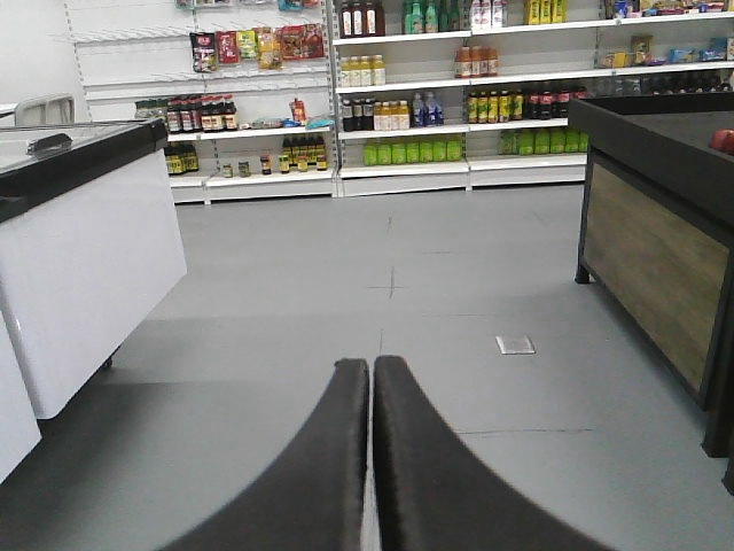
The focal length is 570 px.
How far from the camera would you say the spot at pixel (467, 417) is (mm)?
The spot at pixel (467, 417) sits about 1624 millimetres away.
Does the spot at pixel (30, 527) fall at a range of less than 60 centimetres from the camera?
No.
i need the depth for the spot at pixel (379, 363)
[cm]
The depth is 11.3 centimetres.
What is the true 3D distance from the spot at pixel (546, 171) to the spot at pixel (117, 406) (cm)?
roughly 302.7 centimetres
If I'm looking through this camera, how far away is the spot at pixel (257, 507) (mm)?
67 millimetres.
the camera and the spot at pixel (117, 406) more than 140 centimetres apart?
Yes.
